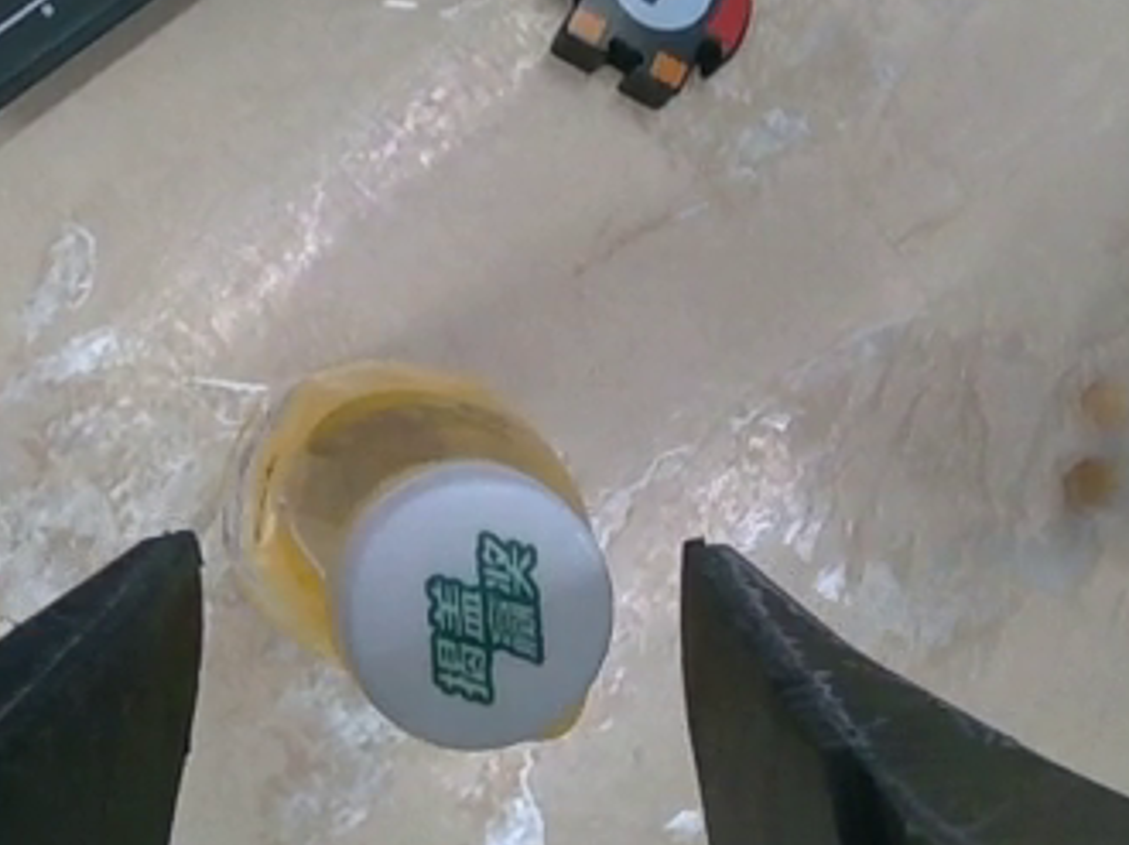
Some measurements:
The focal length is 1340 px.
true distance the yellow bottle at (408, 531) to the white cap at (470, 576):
0.8 cm
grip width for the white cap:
2.9 cm
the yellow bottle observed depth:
13.8 cm
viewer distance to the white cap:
13.9 cm
